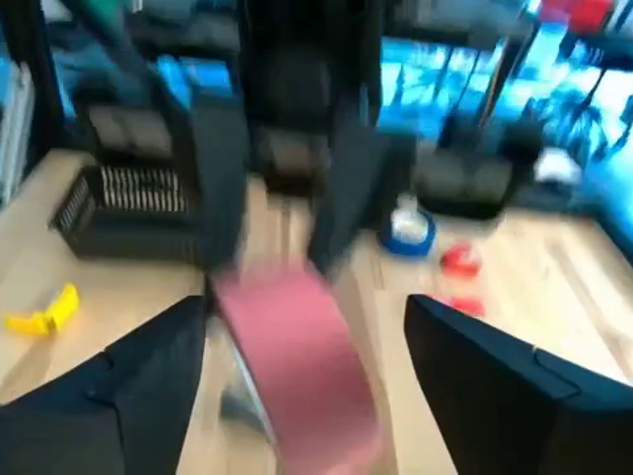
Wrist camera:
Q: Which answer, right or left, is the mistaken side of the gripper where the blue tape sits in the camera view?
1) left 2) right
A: 1
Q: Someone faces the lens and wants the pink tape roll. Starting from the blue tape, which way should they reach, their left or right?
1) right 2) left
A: 1
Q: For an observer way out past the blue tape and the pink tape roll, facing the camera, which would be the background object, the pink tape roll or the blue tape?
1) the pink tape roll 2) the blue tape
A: 1
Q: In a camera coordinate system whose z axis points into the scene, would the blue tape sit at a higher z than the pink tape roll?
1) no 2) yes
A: 2
